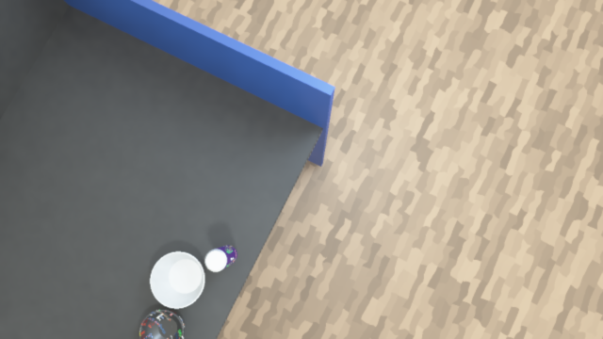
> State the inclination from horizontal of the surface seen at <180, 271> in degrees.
0
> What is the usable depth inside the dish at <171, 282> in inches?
2
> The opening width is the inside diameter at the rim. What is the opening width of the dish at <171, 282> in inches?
5
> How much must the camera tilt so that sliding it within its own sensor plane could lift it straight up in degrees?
83
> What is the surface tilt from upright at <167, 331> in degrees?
90
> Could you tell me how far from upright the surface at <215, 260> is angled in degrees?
90
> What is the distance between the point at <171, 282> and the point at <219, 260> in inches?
9
